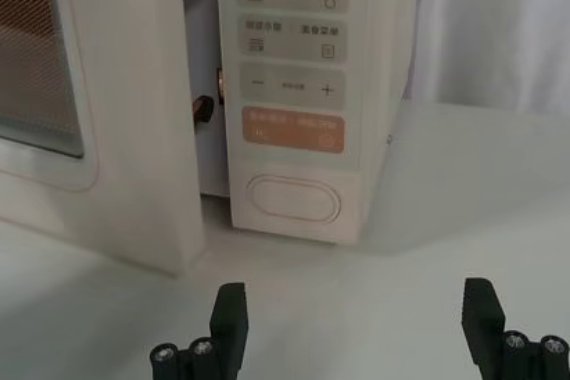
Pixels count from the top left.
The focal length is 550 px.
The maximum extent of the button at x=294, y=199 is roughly 6 cm.
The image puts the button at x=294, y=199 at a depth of 32 cm.
